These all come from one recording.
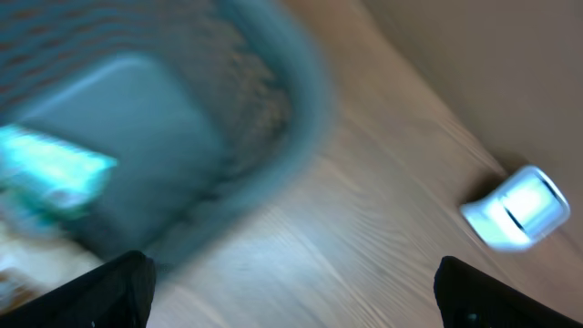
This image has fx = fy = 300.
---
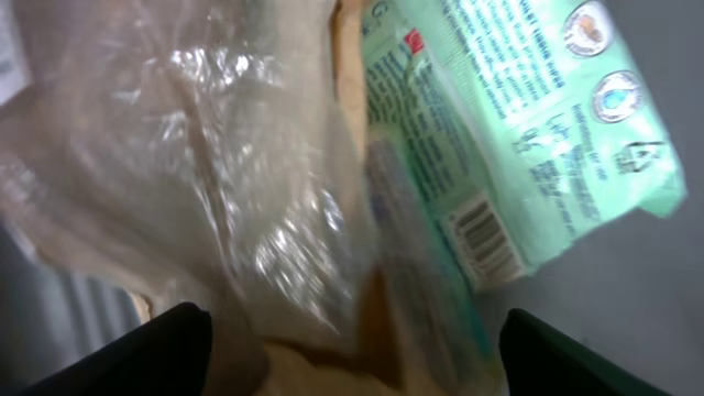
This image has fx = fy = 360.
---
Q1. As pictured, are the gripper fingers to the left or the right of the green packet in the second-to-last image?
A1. right

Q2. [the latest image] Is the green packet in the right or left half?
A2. right

